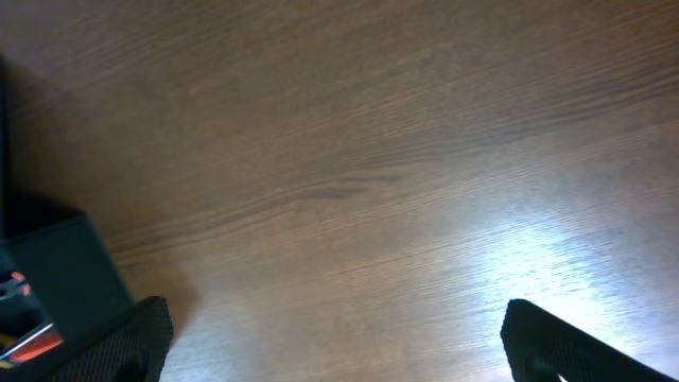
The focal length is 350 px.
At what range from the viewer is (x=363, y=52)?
0.291 meters

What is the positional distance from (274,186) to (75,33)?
0.752ft

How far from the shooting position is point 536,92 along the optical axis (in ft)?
0.931

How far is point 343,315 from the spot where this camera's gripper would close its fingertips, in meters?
0.274

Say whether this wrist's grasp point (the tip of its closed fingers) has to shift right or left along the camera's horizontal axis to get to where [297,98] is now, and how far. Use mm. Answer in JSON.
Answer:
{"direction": "left", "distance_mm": 34}

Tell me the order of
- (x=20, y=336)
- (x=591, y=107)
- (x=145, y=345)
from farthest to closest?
1. (x=20, y=336)
2. (x=591, y=107)
3. (x=145, y=345)

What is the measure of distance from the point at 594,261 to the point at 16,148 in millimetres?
573

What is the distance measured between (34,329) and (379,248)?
396 mm

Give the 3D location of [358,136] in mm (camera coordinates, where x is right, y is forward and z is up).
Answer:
(19, 308, 48)

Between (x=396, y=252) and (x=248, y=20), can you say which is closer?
(x=248, y=20)

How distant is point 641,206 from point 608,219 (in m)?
0.027

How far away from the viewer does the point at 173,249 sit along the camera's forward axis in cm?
35.5

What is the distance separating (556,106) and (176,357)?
0.459 metres

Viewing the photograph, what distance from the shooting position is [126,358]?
77 mm

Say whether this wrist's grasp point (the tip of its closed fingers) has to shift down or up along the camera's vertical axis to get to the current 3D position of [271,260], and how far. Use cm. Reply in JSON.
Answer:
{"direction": "down", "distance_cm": 3.6}

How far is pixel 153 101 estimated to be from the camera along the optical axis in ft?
1.050

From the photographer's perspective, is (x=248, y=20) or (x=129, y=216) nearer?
(x=248, y=20)

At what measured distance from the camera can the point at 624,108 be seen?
0.279 m

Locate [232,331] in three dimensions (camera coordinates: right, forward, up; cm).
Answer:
(-11.2, 37.1, -15.3)

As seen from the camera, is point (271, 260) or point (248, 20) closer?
point (248, 20)

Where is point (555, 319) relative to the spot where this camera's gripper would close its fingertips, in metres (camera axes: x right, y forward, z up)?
(0.050, -0.018, 0.005)

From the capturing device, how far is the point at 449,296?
0.335m

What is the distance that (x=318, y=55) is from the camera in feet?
0.968

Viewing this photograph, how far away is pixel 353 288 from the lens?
343 mm

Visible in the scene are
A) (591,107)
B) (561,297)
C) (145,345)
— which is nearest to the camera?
(145,345)

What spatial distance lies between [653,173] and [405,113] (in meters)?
0.215

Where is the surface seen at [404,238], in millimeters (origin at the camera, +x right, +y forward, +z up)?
(65, 325, -46)
